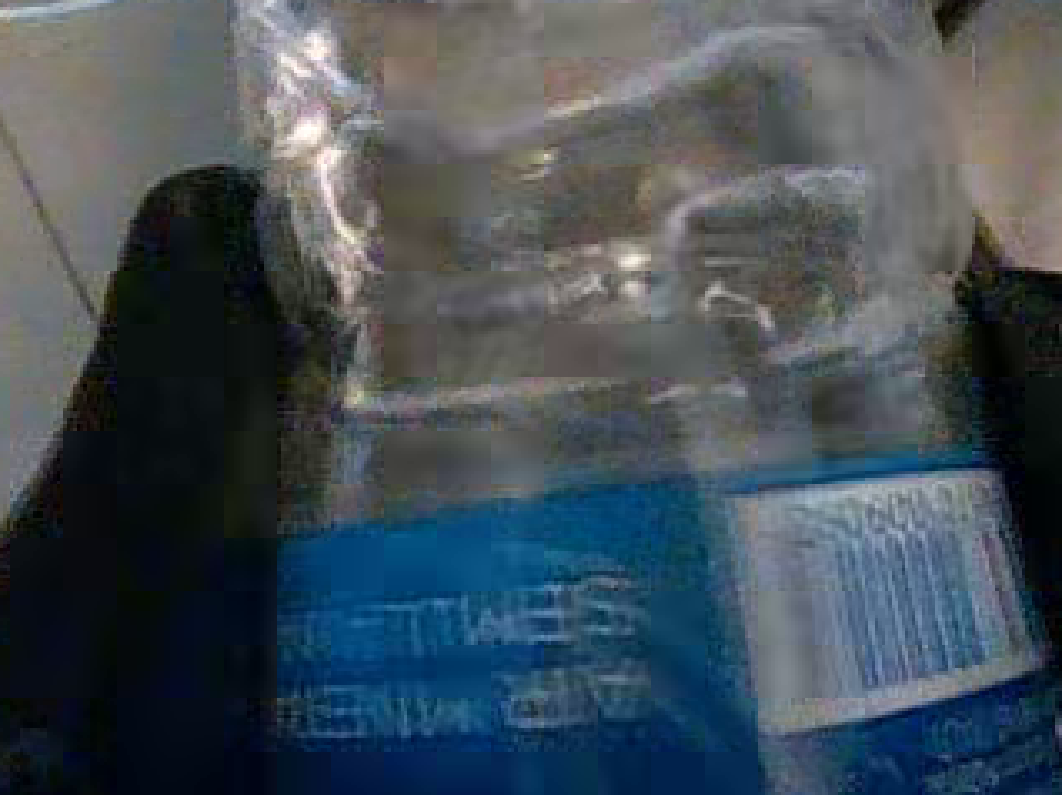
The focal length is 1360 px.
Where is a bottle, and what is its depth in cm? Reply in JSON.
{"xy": [666, 703], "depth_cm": 6.3}
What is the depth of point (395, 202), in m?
0.08
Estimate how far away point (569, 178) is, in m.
0.08
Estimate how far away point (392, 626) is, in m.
0.07
